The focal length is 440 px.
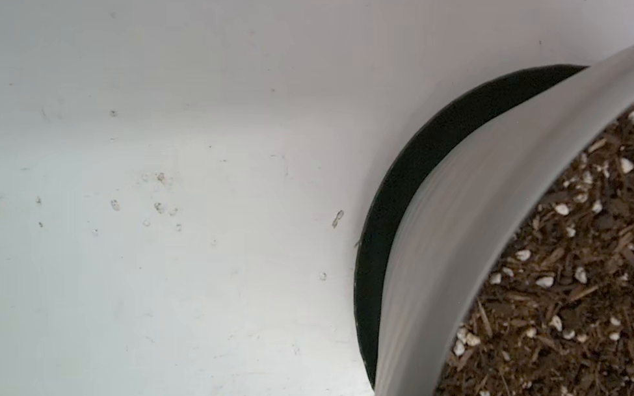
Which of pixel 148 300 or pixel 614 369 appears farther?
pixel 148 300

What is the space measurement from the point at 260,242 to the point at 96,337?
9.9 cm

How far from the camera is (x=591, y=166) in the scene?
112 mm

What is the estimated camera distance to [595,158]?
11.2cm

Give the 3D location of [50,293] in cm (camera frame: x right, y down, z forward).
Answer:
(-13.4, 4.7, 27.3)

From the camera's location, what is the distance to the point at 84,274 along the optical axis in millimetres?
270

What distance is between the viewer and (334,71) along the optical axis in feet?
0.787

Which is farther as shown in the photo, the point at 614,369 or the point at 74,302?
the point at 74,302

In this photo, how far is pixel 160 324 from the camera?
266 mm

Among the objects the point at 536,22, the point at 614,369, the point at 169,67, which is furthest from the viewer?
the point at 169,67

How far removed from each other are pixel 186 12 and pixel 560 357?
0.763 feet

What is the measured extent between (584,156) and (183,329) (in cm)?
22.4

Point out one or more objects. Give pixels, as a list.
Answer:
- black saucer (392, 194)
- pot (419, 256)

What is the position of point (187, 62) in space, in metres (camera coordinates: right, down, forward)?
(-0.063, -0.066, 0.252)

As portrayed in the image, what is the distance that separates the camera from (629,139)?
110mm

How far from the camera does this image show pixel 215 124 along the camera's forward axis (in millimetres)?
252

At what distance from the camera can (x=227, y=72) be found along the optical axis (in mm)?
249

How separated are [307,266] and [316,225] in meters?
0.022
